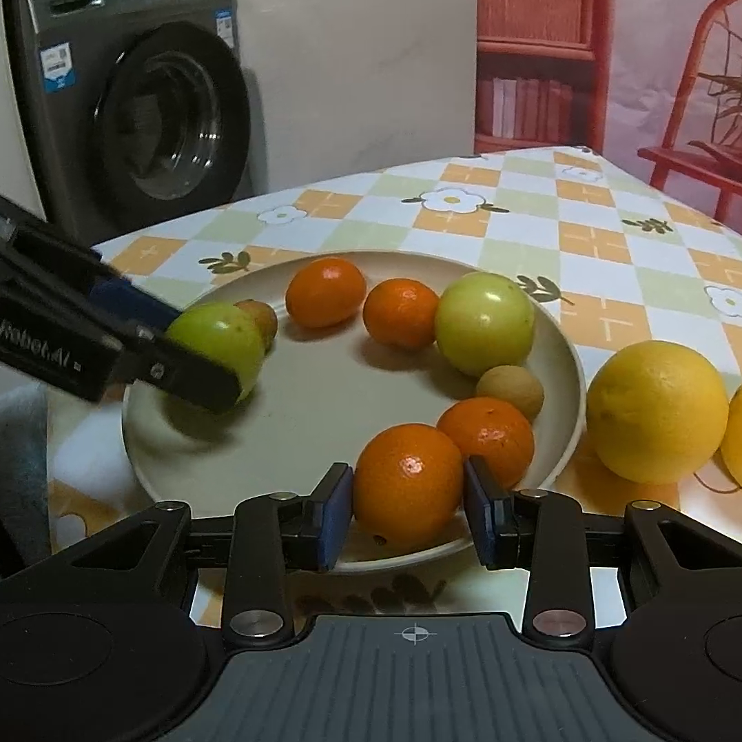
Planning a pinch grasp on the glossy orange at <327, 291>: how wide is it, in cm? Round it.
About 4 centimeters.
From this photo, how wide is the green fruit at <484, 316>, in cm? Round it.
Around 4 centimeters, I'd say.
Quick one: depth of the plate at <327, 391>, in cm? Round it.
It's roughly 23 centimeters from the lens.
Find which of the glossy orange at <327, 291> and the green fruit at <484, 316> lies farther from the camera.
The farther one is the glossy orange.
